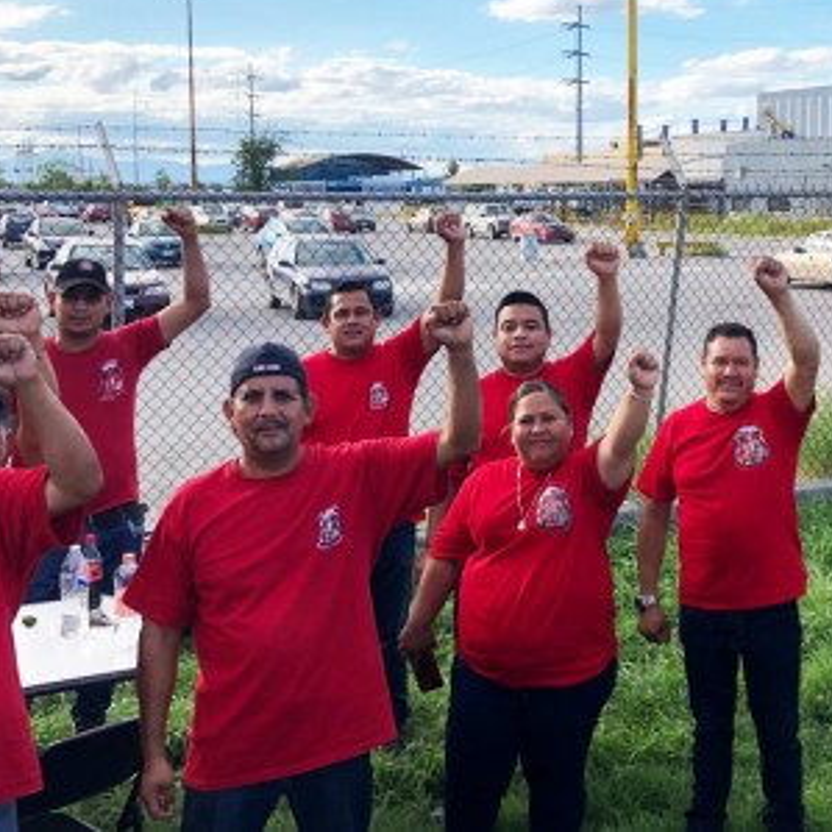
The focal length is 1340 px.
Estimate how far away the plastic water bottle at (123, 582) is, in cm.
462.5
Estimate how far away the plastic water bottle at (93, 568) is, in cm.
446.1
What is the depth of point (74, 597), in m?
4.697
